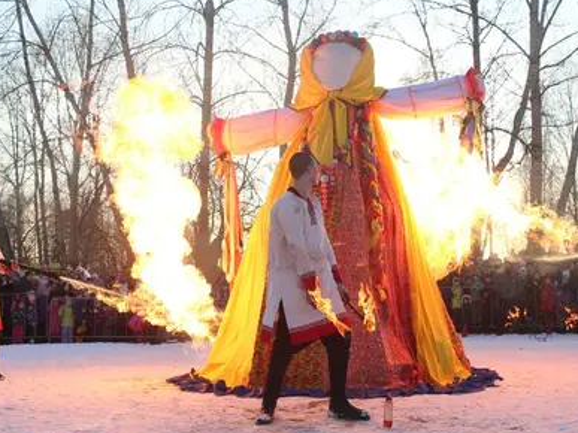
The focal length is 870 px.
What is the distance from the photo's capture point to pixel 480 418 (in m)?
6.42

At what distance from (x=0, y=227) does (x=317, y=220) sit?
53.5ft

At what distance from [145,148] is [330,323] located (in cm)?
452

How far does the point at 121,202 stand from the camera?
422 inches

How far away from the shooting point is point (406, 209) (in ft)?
28.7

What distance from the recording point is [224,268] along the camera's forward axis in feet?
29.8

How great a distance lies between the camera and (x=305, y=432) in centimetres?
597

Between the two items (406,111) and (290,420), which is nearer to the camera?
(290,420)

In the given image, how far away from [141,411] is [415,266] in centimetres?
307

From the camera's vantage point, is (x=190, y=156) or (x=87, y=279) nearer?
(x=190, y=156)

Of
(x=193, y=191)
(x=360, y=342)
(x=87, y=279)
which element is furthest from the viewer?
(x=87, y=279)

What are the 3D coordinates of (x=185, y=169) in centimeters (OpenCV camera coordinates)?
(-309, -142, 2620)

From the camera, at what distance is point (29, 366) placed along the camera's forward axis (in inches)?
468

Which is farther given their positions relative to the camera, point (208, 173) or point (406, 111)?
point (208, 173)

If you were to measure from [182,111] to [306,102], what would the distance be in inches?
75.7

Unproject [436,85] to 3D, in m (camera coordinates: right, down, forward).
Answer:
(1.47, -1.30, 8.58)

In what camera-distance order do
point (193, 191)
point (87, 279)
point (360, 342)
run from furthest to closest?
1. point (87, 279)
2. point (193, 191)
3. point (360, 342)

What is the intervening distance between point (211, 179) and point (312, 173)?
1425 cm

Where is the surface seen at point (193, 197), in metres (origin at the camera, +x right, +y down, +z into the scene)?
(-1.09, -0.21, 9.96)

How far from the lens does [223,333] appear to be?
351 inches

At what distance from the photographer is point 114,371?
11.0 m

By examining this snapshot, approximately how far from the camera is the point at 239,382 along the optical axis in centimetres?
828

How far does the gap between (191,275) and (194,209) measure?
2.60 feet
